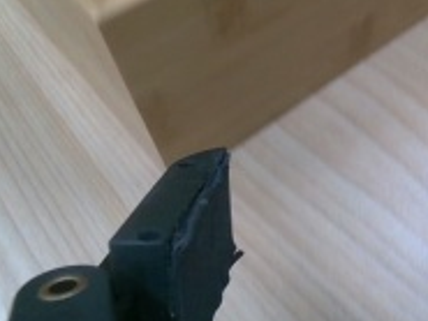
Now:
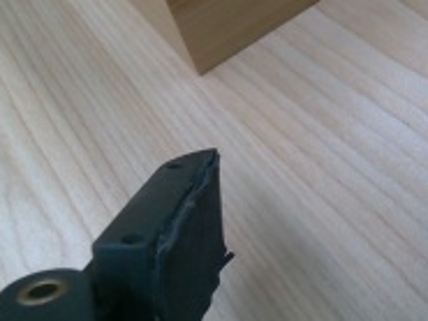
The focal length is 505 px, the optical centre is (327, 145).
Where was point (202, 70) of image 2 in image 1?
hidden
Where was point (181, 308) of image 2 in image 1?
on the gripper
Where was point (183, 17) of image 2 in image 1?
[167, 149]
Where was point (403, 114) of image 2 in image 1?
[350, 227]
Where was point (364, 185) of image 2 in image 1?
[318, 293]
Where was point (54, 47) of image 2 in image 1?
[42, 154]
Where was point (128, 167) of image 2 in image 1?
hidden
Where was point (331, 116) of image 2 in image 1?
[291, 228]
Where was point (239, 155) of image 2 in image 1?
hidden
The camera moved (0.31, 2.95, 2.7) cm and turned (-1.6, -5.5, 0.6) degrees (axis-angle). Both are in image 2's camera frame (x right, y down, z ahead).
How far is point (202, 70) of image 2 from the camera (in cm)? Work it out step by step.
Match in image 1: hidden, so can't triangulate
Depth by eye ≈ 14.1 cm
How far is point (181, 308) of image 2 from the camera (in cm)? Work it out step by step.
Match in image 1: it moves with the camera, so can't triangulate
Depth by eye ≈ 7.0 cm
